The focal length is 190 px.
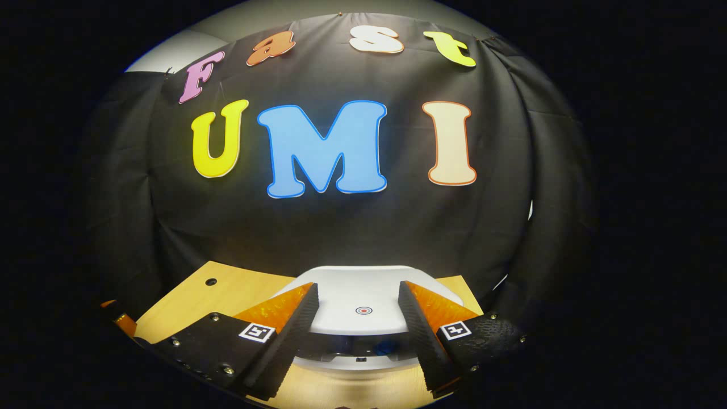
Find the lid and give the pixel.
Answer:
[363, 301]

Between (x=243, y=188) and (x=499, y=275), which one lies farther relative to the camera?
(x=499, y=275)

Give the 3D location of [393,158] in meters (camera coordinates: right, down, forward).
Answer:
(0.089, -0.153, 0.457)

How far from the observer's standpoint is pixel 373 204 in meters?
0.50

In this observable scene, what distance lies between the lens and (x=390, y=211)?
505 millimetres

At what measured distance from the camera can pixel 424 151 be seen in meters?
0.45

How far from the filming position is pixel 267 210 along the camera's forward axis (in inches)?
19.86

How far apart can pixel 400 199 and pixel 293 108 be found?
0.42 meters

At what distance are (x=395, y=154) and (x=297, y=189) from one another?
29.0cm

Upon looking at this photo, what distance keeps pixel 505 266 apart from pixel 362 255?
644 mm

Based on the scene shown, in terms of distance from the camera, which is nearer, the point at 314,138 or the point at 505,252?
the point at 314,138

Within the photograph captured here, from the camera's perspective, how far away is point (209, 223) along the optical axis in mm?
522

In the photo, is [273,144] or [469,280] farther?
[469,280]

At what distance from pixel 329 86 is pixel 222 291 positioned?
83.7cm

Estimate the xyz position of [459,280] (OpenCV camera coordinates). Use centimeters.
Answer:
(40.0, 32.8, 59.4)

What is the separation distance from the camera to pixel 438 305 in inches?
3.89

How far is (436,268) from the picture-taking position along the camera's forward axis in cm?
57.4

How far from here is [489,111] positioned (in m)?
0.39
